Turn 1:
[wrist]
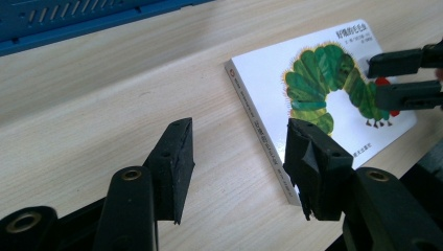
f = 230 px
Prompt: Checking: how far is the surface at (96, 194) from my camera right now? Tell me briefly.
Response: I'd say 143 mm.

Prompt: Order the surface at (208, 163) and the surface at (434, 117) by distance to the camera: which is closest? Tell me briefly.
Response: That's the surface at (208, 163).

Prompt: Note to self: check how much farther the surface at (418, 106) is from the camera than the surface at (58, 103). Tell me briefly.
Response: That's about 29 mm.

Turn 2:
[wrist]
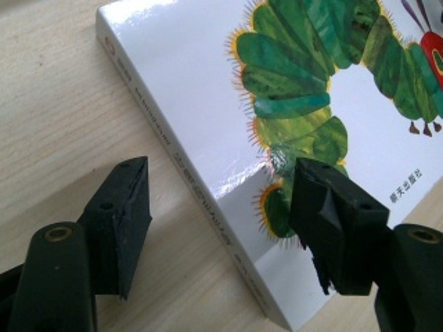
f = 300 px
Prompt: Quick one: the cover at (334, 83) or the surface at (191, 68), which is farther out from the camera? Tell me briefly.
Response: The cover at (334, 83) is further away.

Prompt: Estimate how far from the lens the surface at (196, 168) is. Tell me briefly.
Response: Looks like 103 mm.

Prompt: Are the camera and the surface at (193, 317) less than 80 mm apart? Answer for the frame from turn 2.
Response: No

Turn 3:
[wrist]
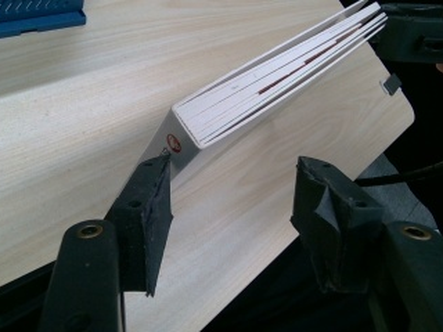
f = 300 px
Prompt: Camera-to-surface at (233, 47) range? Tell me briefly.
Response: Somewhere near 305 mm.

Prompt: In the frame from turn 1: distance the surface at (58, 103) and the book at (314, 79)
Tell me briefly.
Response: Looks like 201 mm.

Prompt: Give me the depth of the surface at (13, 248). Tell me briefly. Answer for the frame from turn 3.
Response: Depth: 159 mm.

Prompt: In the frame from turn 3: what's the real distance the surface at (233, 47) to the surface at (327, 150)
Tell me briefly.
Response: Close to 144 mm.

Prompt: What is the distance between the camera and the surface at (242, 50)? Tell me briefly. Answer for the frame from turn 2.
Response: It's 118 mm away.

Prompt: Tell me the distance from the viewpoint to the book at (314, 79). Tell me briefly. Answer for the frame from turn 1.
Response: About 205 mm from the camera.

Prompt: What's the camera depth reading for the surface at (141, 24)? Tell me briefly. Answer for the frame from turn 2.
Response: Approximately 102 mm.

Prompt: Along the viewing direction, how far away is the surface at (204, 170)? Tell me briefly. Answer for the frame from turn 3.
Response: I'd estimate 238 mm.

